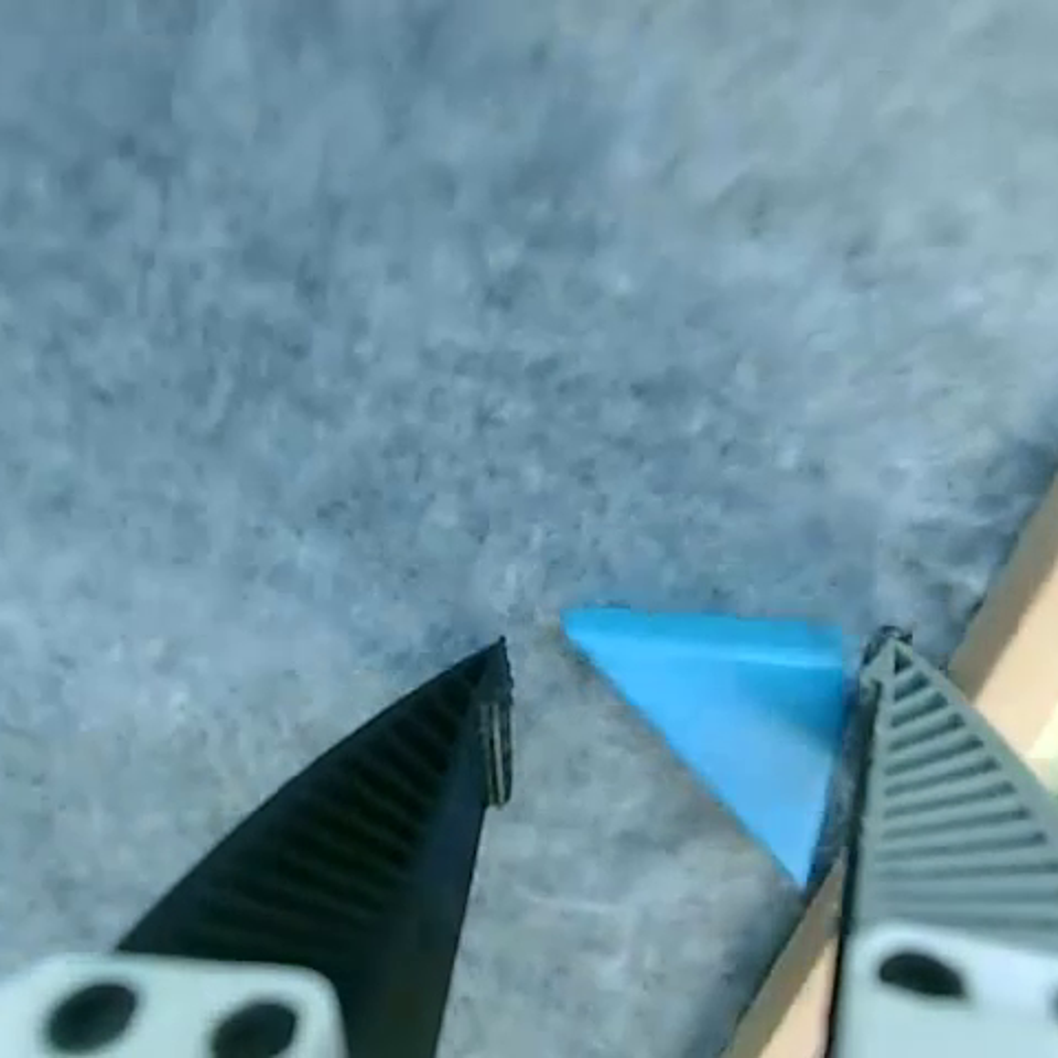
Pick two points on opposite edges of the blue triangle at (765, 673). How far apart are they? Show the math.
Physical size: about 2.2 cm
Endpoints: (678, 755), (816, 626)
Size in pixels = sqrt((816 - 678)^2 + (755 - 626)^2) = 189 px
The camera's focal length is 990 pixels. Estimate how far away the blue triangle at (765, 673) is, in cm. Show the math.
Distance from the camera = focal length * physical size / size in pixels = 990 * 2.2 / 189 = 11.5 cm
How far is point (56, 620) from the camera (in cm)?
12.1
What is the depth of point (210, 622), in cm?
12.1
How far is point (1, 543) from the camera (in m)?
0.117
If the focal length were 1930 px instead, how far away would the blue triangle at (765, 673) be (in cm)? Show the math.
Distance from the camera = focal length * physical size / size in pixels = 1930 * 2.2 / 189 = 22.5 cm
